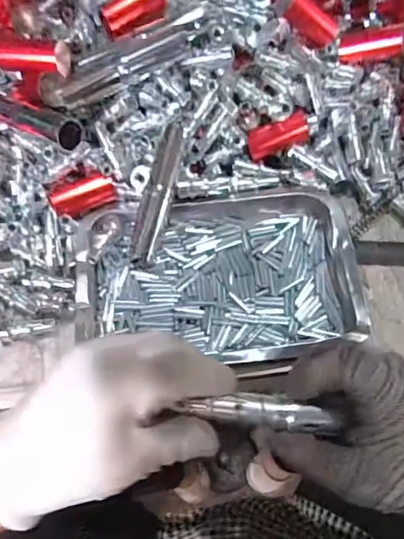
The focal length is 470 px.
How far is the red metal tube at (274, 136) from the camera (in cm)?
47.2
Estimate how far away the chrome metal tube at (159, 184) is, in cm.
43.6
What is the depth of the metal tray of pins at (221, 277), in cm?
43.8
